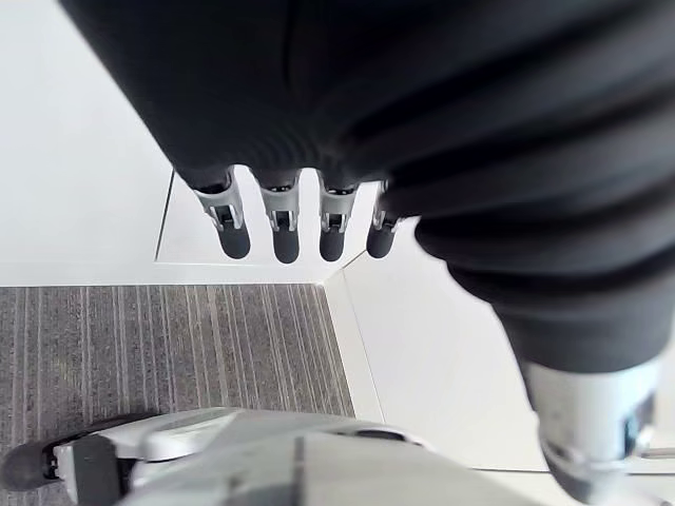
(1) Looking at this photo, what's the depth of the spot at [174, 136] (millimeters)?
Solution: about 73 millimeters
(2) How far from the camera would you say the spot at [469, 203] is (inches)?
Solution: about 2.5 inches
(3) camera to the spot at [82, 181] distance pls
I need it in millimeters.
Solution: about 320 millimeters
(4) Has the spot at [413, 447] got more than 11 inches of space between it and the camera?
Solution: no
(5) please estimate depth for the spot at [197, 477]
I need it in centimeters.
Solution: about 15.6 centimeters
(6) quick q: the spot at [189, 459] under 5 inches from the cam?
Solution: no
